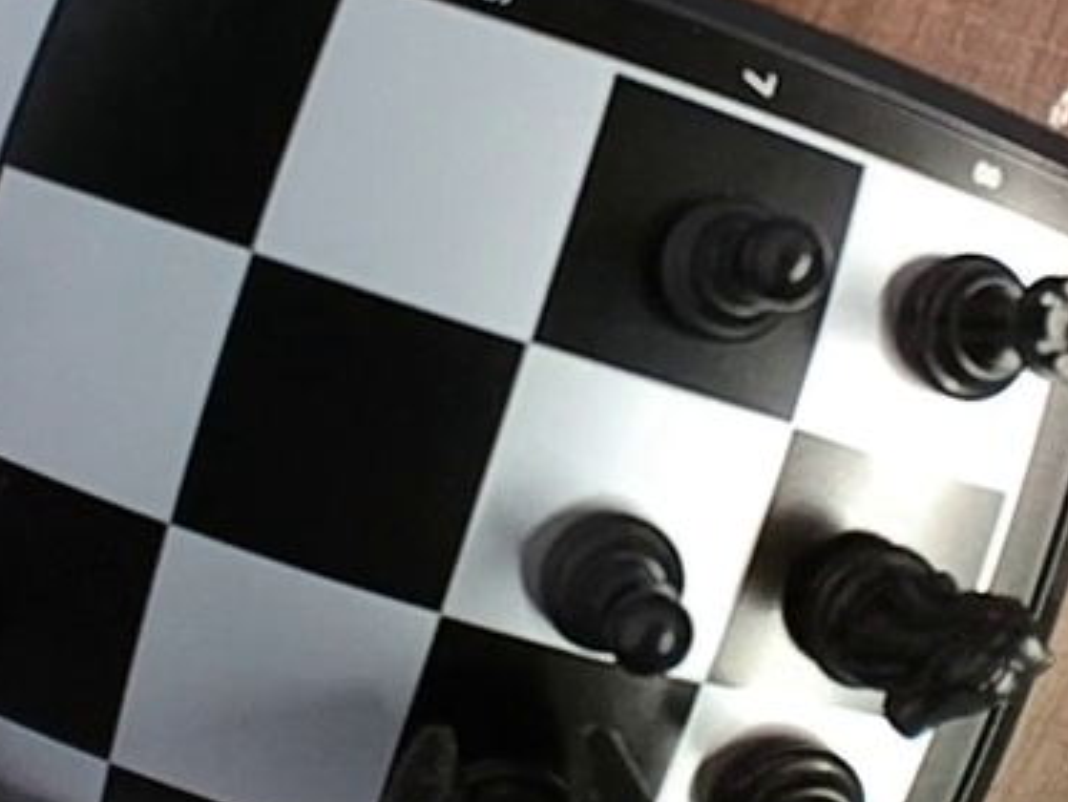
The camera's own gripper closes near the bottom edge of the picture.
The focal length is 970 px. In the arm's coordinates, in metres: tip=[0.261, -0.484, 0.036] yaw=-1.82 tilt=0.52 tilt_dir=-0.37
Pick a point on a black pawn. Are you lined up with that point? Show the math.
Black pawn: pixel (651, 628)
Spot straight below the gripper: (516, 744)
Offset right in the picture ≈ 0.011 m
Offset up in the picture ≈ 0.019 m
Picture right, in the arm's axes = (cos(yaw), sin(yaw)) = (cos(-1.82), sin(-1.82)) = (-0.247, -0.969)
Picture up, in the arm's axes = (-sin(yaw), cos(yaw)) = (0.969, -0.247)
Move = offset right × picture right + offset up × picture up = 0.011 × (-0.247, -0.969) + 0.019 × (0.969, -0.247) = (0.016, -0.015) m
New position = tip + move = (0.261, -0.484) + (0.016, -0.015) = (0.277, -0.499) m
Distance to move = √(0.016² + (-0.015)²) = 0.022 m
Lined up (within 0.02 m)? 0.022 ≥ 0.02, so no
